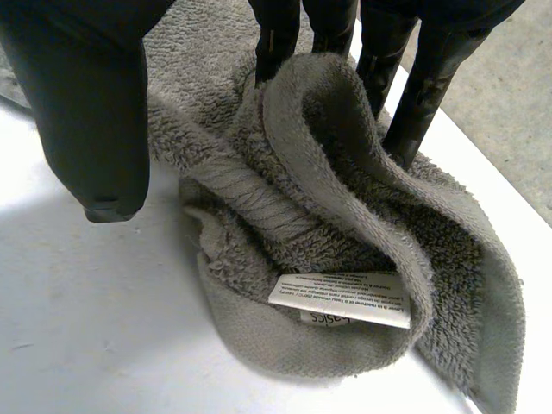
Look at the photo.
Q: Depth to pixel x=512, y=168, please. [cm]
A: 52.9 centimetres
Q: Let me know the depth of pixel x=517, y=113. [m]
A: 0.504 metres
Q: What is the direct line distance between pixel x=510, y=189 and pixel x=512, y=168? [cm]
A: 4.3 centimetres
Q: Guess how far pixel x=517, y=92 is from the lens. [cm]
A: 49.5 centimetres
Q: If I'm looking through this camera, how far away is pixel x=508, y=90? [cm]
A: 50.1 centimetres
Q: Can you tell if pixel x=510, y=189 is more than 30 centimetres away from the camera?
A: yes
